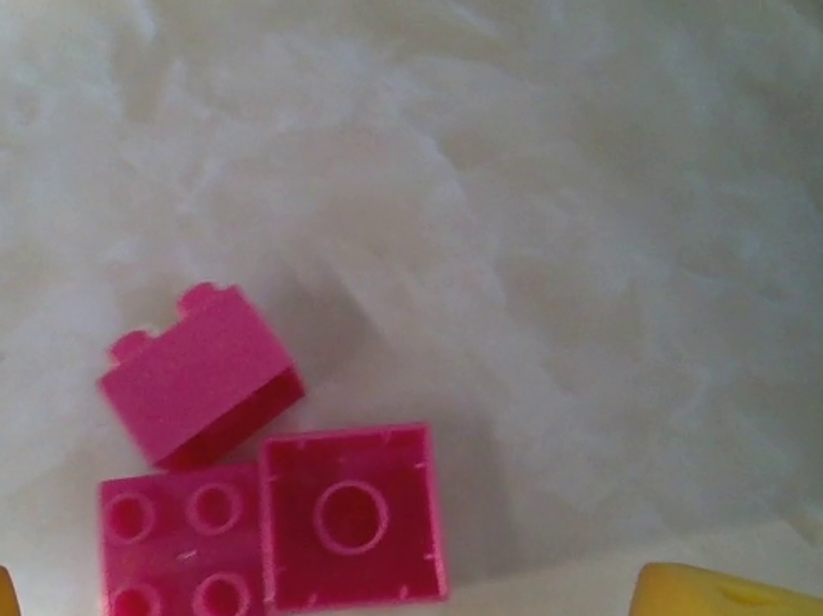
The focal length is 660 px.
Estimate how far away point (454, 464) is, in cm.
14.2
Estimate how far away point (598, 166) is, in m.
0.156
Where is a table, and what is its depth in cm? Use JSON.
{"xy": [456, 161], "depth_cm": 15.9}
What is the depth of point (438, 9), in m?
0.169
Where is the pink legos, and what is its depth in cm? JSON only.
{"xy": [206, 545], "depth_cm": 12.1}
